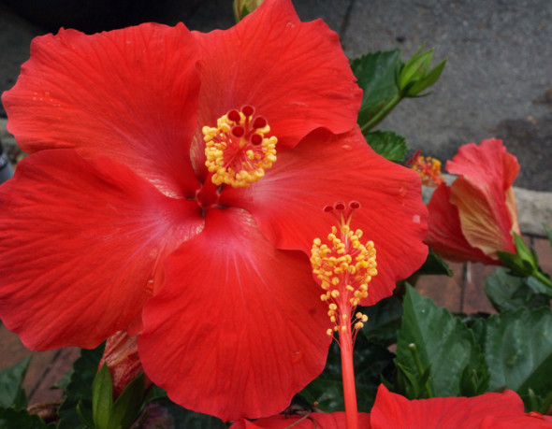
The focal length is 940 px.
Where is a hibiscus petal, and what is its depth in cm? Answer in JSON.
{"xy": [234, 322], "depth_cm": 30.8}
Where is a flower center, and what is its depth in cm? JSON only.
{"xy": [343, 268], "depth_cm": 30.3}
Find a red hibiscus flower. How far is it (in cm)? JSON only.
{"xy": [475, 205], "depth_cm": 39.9}
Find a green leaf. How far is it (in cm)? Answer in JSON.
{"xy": [437, 346], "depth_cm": 37.7}
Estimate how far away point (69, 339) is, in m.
0.310
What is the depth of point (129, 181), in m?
0.322
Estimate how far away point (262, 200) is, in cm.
34.3
